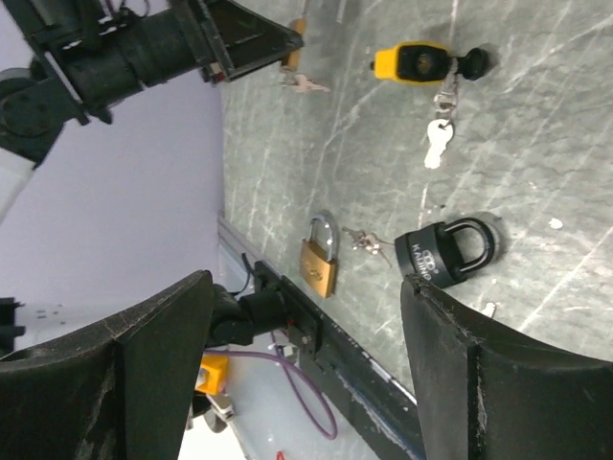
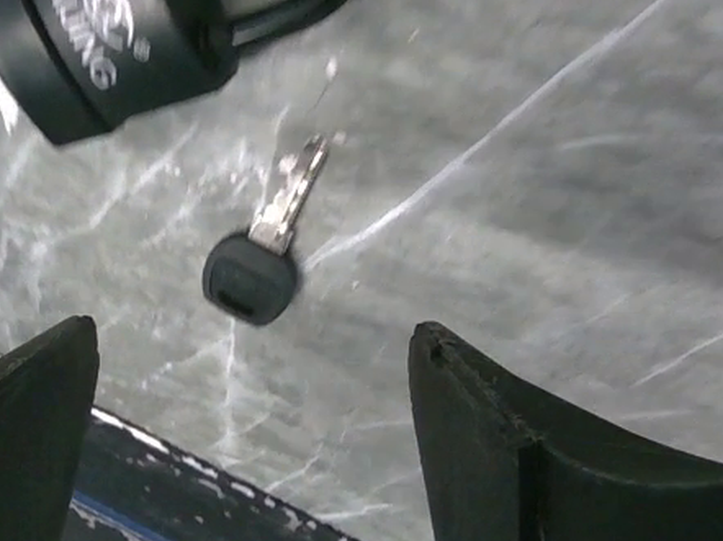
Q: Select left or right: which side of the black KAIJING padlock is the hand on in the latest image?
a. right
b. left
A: a. right
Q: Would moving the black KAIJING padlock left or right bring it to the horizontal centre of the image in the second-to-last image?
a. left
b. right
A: a. left
